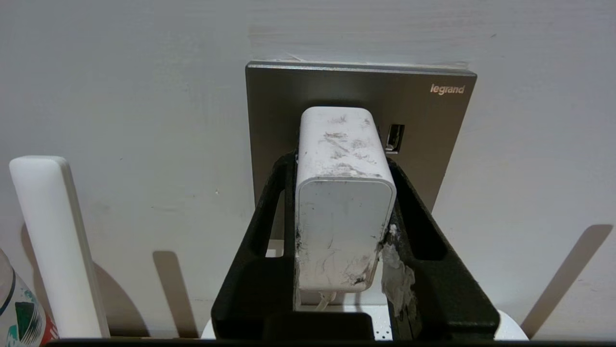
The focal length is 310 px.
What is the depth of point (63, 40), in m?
0.119
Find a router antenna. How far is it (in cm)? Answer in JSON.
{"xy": [53, 241], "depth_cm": 9.2}
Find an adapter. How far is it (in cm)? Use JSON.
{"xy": [344, 193], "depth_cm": 9.6}
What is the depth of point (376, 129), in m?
0.118
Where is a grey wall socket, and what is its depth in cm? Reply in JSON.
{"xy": [283, 105], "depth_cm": 12.3}
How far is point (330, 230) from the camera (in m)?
0.104
